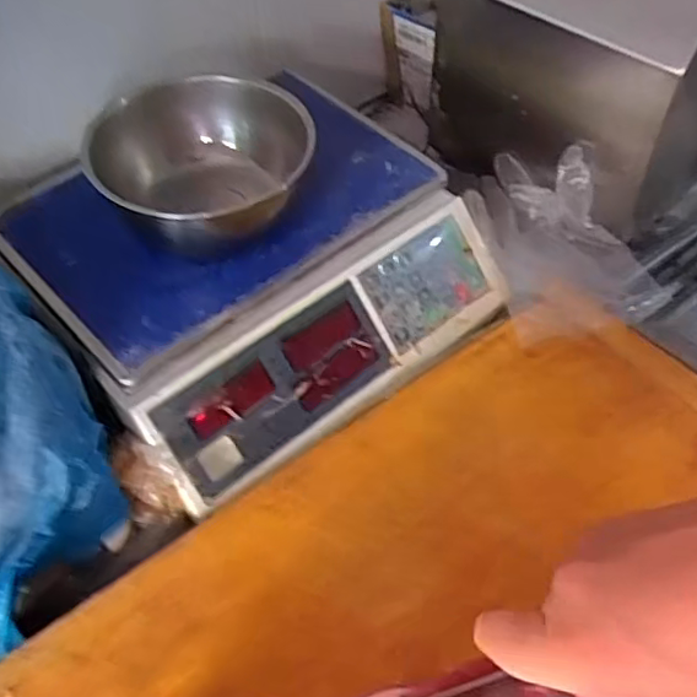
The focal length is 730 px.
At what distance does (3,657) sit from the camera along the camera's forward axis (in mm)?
438

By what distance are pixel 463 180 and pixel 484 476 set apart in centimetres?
39.0

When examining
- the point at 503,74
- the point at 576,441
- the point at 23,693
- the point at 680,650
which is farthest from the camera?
the point at 503,74

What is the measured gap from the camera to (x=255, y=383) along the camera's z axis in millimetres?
538

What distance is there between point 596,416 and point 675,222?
286 millimetres

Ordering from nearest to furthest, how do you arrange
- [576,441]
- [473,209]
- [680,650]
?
[680,650] < [576,441] < [473,209]

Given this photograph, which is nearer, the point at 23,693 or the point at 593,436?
the point at 23,693

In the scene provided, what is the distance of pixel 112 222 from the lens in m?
0.58

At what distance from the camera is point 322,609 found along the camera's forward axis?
465 mm

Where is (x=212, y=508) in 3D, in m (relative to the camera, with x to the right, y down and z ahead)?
(-0.096, 0.113, 0.516)

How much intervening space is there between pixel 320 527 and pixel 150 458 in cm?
12.5

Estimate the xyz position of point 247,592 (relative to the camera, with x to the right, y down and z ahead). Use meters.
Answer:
(-0.065, 0.156, 0.467)

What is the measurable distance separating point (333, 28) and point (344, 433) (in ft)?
1.61

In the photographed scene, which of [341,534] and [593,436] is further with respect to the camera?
[593,436]

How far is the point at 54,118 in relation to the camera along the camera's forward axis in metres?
1.08

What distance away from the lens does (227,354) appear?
525mm

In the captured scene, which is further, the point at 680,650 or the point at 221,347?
the point at 221,347

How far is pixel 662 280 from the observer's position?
2.250ft

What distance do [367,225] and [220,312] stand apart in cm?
14.5

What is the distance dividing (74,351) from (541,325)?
36.7 centimetres

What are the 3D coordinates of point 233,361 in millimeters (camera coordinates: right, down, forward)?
(-83, 9, 528)

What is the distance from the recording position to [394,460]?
531 millimetres

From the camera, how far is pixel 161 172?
1.874 feet
